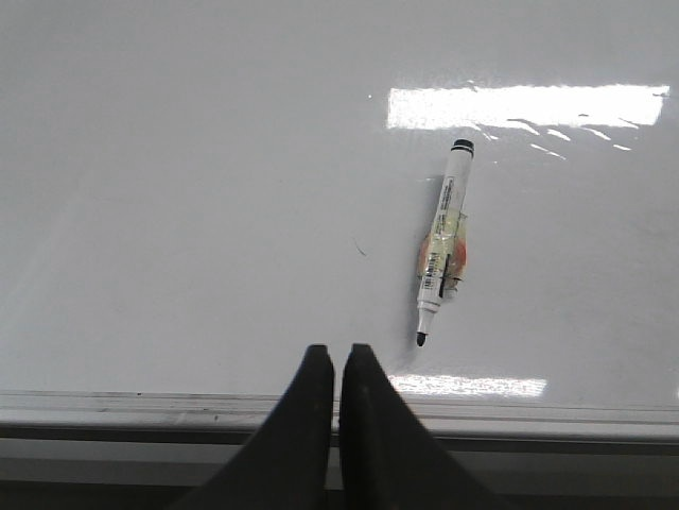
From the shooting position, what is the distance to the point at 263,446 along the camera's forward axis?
2.94 inches

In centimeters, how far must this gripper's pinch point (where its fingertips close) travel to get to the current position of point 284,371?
21.3

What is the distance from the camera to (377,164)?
1.217ft

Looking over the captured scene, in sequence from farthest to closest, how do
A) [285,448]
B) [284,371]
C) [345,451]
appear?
[284,371] > [345,451] > [285,448]

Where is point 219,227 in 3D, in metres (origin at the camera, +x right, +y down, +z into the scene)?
(-0.081, -0.004, 0.349)

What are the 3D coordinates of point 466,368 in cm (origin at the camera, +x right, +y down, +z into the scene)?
(7.8, 8.3, 32.6)

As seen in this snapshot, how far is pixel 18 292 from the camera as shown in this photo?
33.0 cm

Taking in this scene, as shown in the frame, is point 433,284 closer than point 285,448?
No

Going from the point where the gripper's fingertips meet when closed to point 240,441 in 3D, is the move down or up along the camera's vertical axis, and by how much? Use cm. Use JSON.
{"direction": "down", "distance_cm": 8.7}

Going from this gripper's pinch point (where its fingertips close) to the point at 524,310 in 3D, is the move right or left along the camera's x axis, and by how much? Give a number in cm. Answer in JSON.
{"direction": "right", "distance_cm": 11.9}

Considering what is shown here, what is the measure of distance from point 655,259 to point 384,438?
0.341 m

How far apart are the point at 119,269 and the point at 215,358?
0.086 meters

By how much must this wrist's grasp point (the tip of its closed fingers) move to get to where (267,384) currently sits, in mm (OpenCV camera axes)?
(-43, 58, 201)

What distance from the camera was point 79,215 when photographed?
1.147 feet

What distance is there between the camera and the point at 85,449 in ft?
0.990

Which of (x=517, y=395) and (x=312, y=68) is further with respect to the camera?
(x=312, y=68)

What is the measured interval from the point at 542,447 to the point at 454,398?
0.057 m

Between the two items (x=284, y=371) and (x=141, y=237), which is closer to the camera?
(x=284, y=371)

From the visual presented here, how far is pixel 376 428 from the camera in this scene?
0.080m

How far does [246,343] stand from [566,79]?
1.002 feet

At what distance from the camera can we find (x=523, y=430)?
313 mm

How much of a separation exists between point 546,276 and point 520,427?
0.318 feet

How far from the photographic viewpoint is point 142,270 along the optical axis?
33.7 centimetres

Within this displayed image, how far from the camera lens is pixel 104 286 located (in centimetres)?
33.3

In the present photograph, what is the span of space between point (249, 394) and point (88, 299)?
0.118 metres

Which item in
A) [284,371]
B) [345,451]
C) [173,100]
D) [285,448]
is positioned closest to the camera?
[285,448]

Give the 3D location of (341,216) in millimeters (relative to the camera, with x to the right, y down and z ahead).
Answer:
(1, -12, 355)
